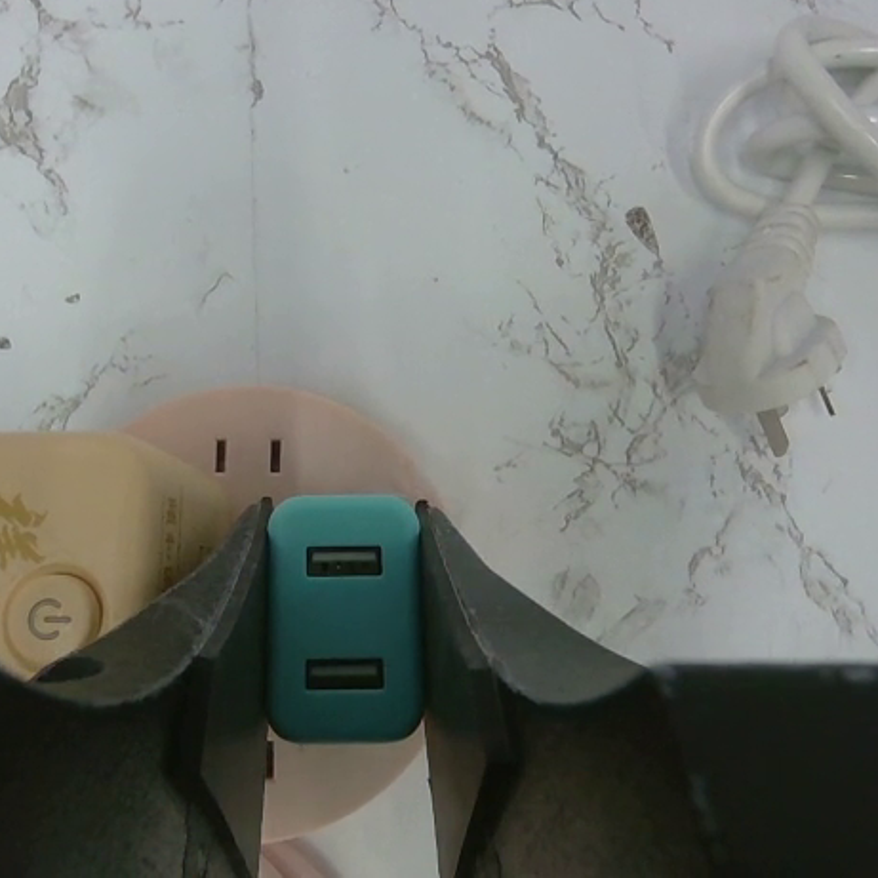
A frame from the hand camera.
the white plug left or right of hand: right
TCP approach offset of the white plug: 0.045m
